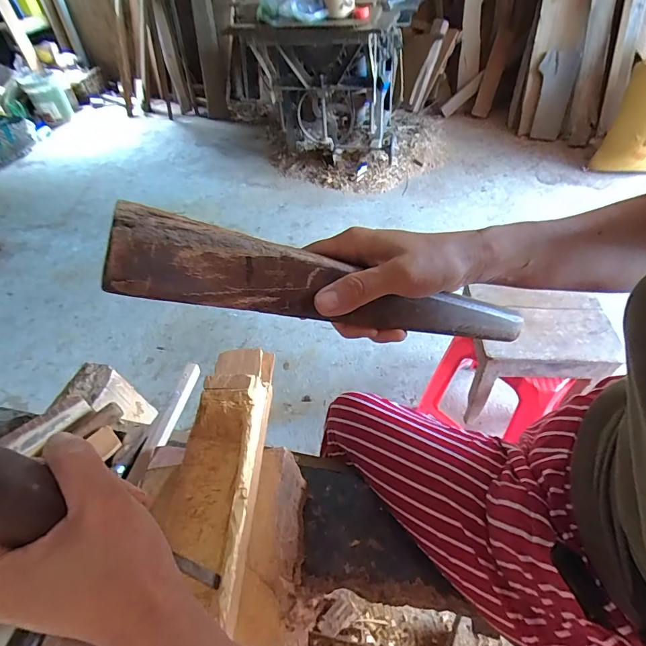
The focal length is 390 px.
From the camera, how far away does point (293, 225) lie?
6.746ft

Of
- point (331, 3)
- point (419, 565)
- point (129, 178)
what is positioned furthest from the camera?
point (129, 178)

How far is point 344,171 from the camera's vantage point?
2.340 metres

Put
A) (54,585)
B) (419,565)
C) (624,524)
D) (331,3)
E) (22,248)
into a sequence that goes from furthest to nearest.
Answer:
(22,248) > (331,3) > (419,565) > (624,524) > (54,585)

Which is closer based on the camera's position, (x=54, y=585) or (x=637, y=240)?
(x=54, y=585)

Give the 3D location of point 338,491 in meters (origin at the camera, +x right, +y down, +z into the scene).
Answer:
(0.021, 0.238, 0.547)

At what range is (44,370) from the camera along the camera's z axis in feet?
5.047

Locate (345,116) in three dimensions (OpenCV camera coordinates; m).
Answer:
(0.143, -1.314, 2.459)

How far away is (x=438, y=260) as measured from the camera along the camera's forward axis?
0.264 metres

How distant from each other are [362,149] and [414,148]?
15.92 inches

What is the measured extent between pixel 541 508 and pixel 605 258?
0.213 meters

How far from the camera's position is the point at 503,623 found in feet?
1.290

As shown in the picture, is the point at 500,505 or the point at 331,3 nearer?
the point at 500,505

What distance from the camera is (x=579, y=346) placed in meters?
0.844

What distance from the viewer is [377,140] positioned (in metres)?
2.399

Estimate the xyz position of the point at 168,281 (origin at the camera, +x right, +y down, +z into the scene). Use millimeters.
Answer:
(-84, -23, 211)

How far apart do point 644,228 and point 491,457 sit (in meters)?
0.292

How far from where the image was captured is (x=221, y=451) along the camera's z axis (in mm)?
426

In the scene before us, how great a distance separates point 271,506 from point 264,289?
0.863 ft

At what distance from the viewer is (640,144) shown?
6.832ft

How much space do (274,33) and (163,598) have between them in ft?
6.947

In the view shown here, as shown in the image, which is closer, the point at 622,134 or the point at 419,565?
the point at 419,565

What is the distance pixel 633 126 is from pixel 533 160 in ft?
1.618
